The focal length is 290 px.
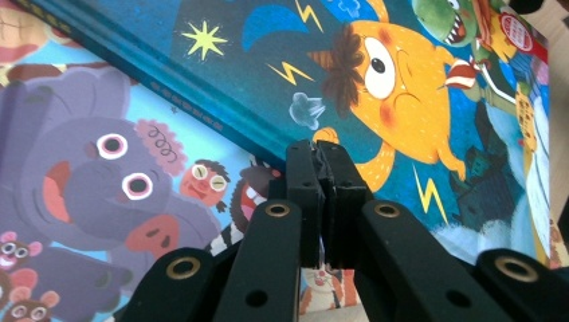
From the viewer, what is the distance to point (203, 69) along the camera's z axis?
0.095 metres

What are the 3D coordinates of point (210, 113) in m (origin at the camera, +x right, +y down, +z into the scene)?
(-0.024, -0.015, 0.092)

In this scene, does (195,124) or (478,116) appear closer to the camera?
(195,124)

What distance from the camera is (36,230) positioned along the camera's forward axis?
0.080m

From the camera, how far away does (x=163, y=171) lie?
98 mm

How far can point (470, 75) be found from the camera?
7.00 inches

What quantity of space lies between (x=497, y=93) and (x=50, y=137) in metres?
0.233

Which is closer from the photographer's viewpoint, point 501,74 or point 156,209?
point 156,209

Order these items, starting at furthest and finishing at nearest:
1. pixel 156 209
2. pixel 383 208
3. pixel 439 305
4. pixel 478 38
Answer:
pixel 478 38 > pixel 156 209 > pixel 383 208 > pixel 439 305

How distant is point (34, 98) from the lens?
0.091m

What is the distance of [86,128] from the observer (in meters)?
0.093

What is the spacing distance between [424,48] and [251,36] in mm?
111

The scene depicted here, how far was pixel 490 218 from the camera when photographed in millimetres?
141

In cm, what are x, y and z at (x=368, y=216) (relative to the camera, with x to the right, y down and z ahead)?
(2.0, 1.3, 6.8)

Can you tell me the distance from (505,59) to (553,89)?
0.361 ft

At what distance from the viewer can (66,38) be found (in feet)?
0.326

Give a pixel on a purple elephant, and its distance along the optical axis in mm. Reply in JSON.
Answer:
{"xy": [101, 181], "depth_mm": 90}

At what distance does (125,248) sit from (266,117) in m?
0.060

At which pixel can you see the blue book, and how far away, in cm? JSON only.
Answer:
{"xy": [403, 81], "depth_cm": 14.6}
